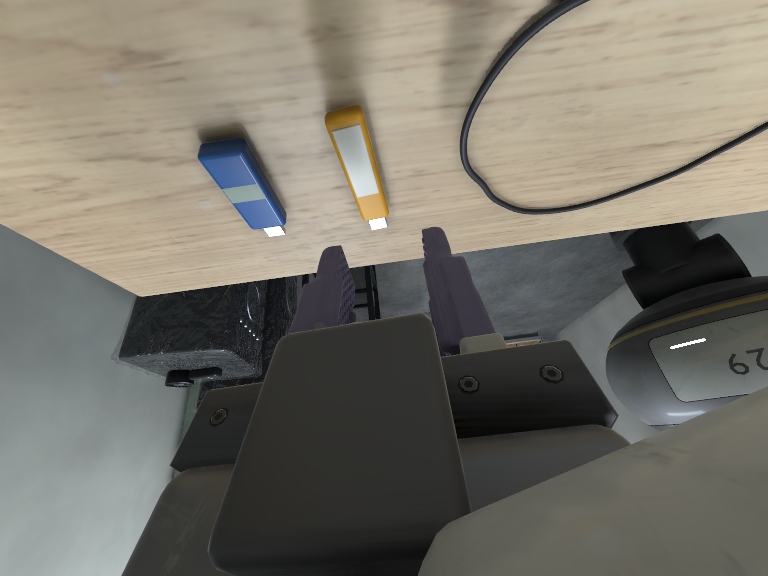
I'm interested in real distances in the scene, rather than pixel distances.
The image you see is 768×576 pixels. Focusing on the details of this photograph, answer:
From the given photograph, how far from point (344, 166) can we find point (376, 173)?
0.73 inches

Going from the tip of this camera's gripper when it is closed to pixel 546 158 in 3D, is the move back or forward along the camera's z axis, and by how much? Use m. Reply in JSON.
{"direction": "forward", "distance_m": 0.024}

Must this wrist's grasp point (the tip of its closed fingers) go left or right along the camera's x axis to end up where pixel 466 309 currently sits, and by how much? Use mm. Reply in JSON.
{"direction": "right", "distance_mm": 26}

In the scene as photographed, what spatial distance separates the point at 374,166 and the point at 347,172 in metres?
0.015

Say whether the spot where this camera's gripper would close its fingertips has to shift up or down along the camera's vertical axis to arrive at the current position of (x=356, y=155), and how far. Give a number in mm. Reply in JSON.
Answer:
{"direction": "up", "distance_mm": 54}

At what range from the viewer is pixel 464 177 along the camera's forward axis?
0.188 meters

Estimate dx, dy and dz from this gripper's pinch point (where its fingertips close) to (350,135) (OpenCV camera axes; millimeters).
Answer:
(-17, -59, -14)

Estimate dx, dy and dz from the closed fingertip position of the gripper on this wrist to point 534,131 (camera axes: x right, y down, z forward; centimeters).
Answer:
(8.2, -7.1, 0.6)

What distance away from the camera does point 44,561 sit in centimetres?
99.9

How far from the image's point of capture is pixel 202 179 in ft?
0.553

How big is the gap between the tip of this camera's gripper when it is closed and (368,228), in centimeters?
7.2

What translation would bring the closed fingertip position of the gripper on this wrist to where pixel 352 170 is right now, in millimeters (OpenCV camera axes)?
(-18, -49, 5)

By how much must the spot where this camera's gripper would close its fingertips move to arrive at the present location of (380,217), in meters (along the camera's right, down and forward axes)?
(-0.004, -0.032, 0.042)

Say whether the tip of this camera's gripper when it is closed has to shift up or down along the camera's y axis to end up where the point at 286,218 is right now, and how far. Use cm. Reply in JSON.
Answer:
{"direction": "up", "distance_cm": 3.0}

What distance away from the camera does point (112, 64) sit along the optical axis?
4.60 inches

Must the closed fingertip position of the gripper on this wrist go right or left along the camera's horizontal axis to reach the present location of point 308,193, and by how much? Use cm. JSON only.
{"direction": "left", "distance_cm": 4.8}

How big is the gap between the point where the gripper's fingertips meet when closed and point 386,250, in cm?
9.4

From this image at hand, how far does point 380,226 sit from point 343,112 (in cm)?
8.4

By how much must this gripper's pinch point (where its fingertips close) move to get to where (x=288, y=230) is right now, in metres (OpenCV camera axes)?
(-0.070, -0.026, 0.057)

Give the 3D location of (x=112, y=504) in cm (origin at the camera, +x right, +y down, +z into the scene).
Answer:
(-113.9, 90.8, 124.4)
